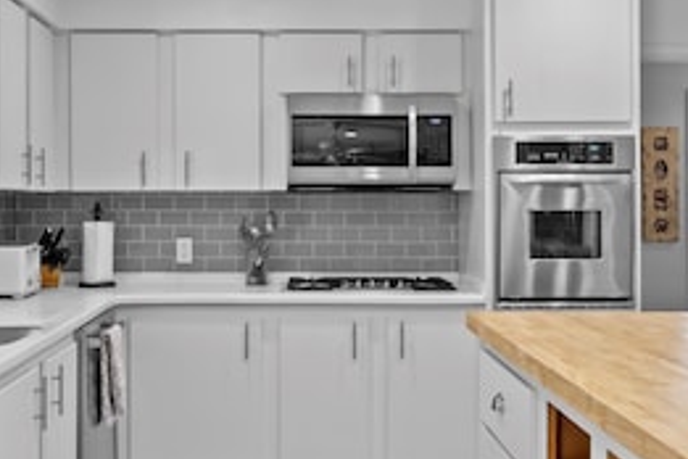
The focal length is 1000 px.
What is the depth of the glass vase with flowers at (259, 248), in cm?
482.4
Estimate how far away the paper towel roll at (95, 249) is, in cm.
462.5
